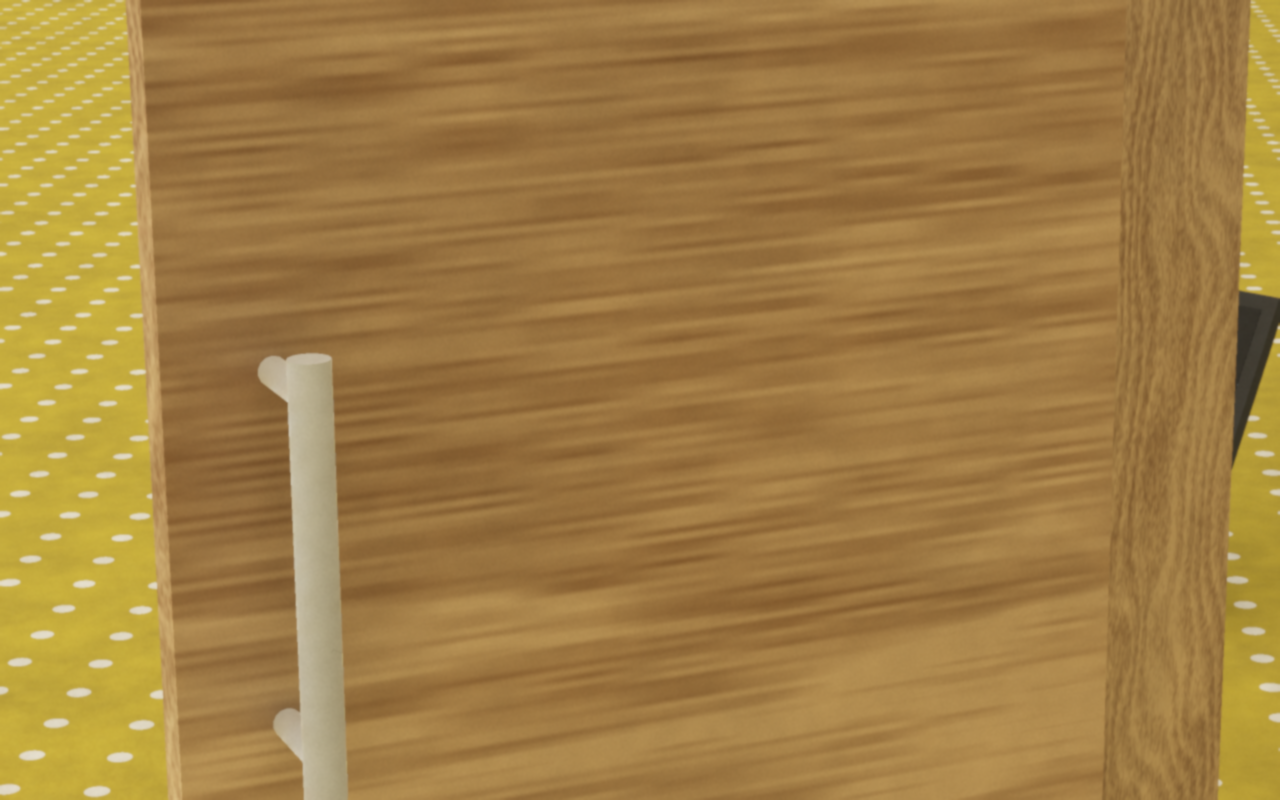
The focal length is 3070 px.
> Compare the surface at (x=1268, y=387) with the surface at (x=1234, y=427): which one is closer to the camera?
The surface at (x=1234, y=427).
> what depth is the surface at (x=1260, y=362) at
~176 cm.
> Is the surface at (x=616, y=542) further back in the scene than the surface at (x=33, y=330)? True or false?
False.
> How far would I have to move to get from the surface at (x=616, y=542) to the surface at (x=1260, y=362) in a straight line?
~101 cm.
